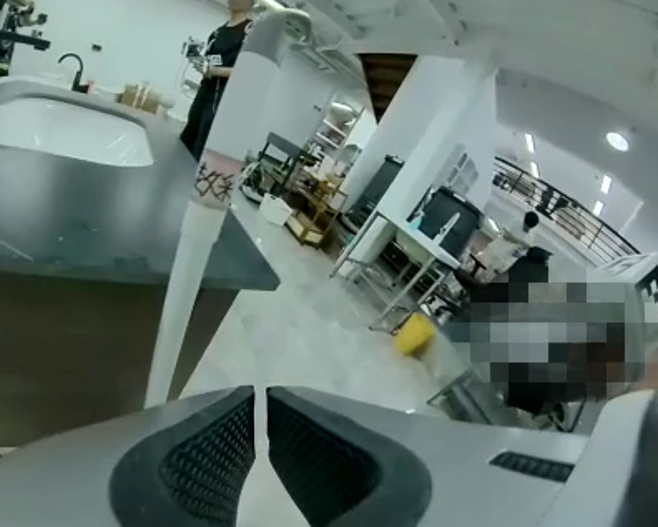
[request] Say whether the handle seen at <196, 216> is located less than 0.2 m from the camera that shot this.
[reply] Yes
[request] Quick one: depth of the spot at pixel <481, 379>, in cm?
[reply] 177.4
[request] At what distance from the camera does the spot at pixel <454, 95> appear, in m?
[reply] 2.086
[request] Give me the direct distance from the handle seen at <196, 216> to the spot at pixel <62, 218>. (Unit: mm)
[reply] 103
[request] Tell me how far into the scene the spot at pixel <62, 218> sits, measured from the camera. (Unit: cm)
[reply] 10.5
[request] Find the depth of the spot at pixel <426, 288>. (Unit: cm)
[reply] 249.2
